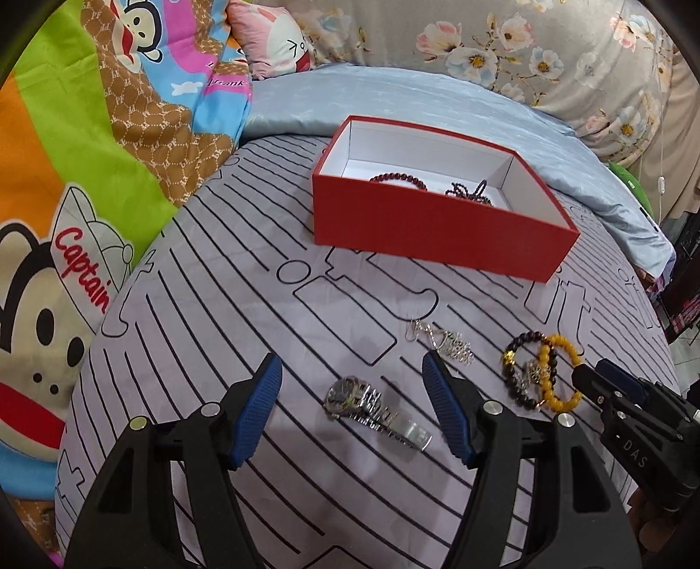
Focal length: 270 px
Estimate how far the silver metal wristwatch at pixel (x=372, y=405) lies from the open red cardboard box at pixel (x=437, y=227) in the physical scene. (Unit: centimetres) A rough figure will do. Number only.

13

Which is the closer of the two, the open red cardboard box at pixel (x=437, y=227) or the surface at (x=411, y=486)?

surface at (x=411, y=486)

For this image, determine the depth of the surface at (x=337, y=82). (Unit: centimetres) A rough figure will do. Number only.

60

